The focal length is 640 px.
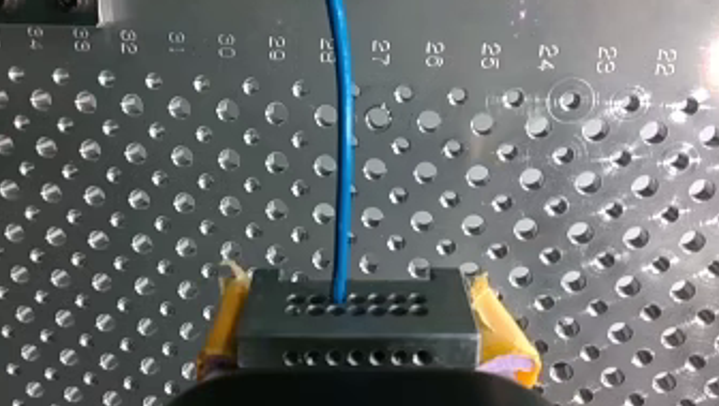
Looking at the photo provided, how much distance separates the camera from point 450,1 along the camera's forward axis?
0.23 m

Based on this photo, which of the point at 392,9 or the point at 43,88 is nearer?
the point at 392,9

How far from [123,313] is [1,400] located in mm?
87

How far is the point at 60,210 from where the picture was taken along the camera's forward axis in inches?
10.96

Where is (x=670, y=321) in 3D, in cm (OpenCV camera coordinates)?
(12.1, 4.6, 25.5)

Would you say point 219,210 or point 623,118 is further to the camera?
point 219,210

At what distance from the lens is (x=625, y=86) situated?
233 millimetres

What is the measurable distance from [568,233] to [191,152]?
0.15 m

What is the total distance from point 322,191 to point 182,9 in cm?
8.8

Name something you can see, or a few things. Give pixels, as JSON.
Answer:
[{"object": "blue cable", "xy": [343, 150]}]

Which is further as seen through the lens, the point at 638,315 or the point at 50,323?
the point at 50,323

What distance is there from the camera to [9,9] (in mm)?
250

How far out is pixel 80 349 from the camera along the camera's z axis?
29.7 centimetres

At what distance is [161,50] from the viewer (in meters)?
0.25

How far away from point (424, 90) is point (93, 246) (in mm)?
159

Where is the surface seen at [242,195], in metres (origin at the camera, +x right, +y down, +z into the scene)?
(-0.048, -0.003, 0.265)

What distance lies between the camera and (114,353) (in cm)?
29.6

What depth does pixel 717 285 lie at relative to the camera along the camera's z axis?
0.814 ft
